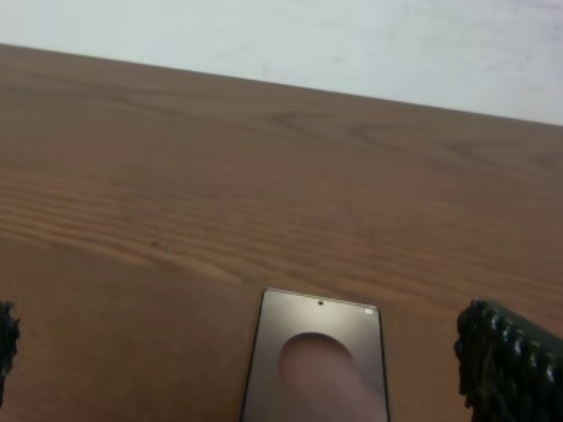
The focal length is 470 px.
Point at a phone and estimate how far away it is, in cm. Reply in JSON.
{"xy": [317, 373], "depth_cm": 26.1}
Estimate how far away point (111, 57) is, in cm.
63.3
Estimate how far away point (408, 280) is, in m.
0.338
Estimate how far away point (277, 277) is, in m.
0.328
